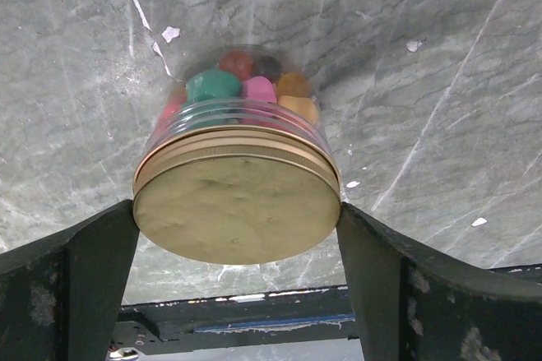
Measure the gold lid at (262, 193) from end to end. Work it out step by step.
Real span ≈ 7.5 cm
Edge pixels: (135, 197), (339, 192)
Span in pixels = √((339 − 135)² + (197 − 192)²) = 204 px
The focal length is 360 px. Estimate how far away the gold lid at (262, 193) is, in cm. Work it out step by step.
Depth = focal length × real span / span in pixels = 360 × 7.5 / 204 = 13.2 cm
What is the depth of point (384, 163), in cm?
21.5
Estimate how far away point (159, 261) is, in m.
0.301
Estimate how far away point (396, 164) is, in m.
0.217
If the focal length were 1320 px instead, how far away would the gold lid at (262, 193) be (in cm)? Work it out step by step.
Depth = focal length × real span / span in pixels = 1320 × 7.5 / 204 = 48.5 cm
